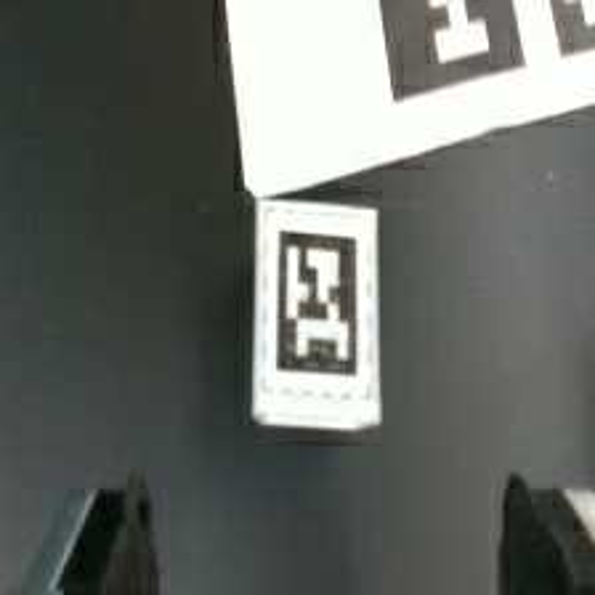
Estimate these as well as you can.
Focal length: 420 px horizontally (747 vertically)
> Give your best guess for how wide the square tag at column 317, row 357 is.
around 0.029 m
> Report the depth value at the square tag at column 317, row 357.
around 0.102 m
